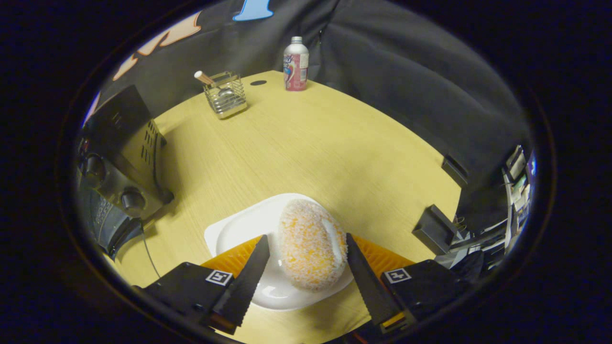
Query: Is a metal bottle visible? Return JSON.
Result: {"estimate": true}
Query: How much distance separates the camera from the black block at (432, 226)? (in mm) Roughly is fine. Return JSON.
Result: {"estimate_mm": 157}
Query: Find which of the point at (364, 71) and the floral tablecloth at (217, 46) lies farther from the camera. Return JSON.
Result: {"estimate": null}
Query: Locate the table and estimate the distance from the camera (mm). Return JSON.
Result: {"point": [306, 143], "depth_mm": 249}
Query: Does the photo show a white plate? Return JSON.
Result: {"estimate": true}
